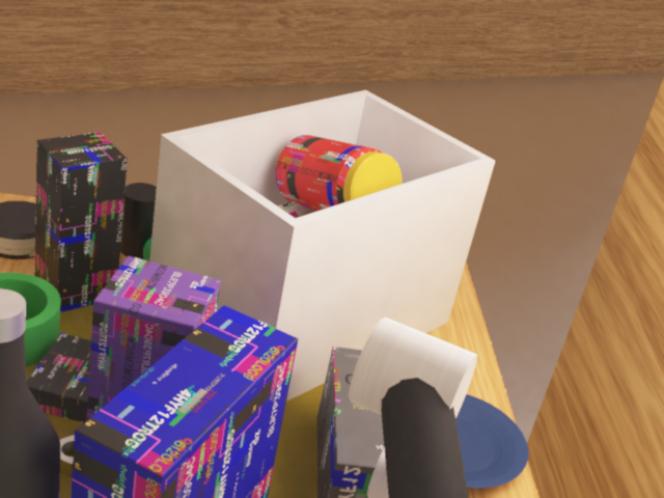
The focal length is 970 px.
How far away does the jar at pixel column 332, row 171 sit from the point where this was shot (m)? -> I'd estimate 1.006 m.
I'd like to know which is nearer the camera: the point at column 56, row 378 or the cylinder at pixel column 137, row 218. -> It looks like the point at column 56, row 378 is nearer.
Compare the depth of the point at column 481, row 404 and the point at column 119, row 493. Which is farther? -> The point at column 481, row 404 lies farther out.
